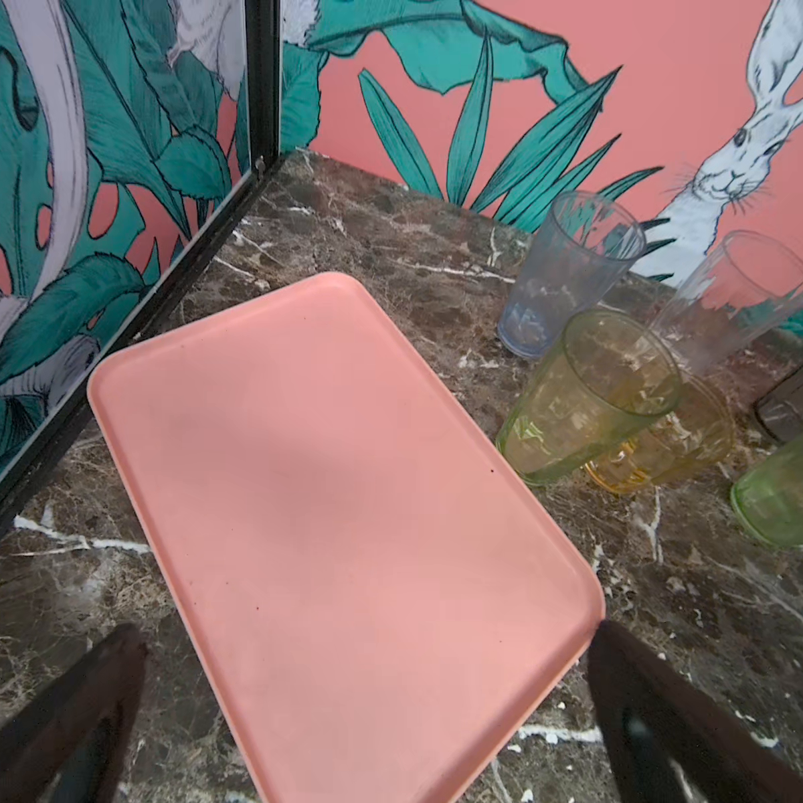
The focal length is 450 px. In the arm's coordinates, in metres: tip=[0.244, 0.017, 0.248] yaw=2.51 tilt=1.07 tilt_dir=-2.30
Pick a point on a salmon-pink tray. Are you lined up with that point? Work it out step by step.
Salmon-pink tray: pixel (386, 592)
Spot straight below the gripper: (289, 696)
Error right in the picture ≈ 0.066 m
Error up in the picture ≈ 0.061 m
Picture right, in the arm's axes = (cos(yaw), sin(yaw)) = (cos(2.51), sin(2.51)) = (-0.807, 0.590)
Picture up, in the arm's axes = (-sin(yaw), cos(yaw)) = (-0.590, -0.807)
Move = error right × picture right + error up × picture up = 0.066 × (-0.807, 0.590) + 0.061 × (-0.590, -0.807) = (-0.089, -0.010) m
Goal = tip + move = (0.244, 0.017) + (-0.089, -0.010) = (0.155, 0.007) m
Length of the move = √((-0.089)² + (-0.010)²) = 0.090 m
Lined up (within 0.02 m)? 0.090 ≥ 0.02, so no
